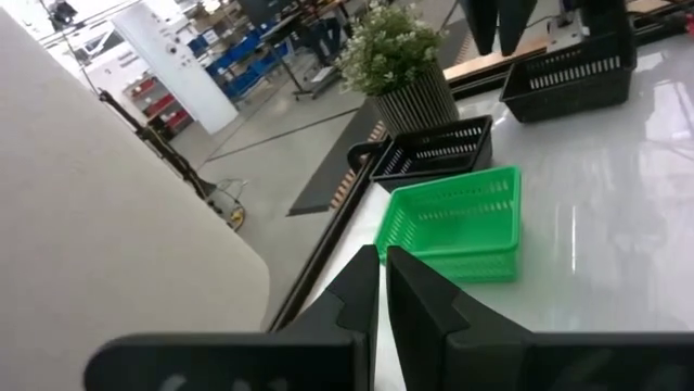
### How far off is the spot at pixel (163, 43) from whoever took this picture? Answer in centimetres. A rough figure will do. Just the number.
464

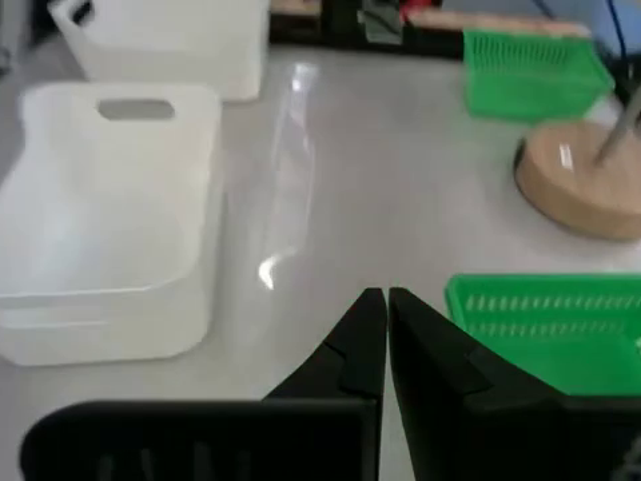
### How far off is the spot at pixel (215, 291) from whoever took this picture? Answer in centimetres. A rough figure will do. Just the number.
31

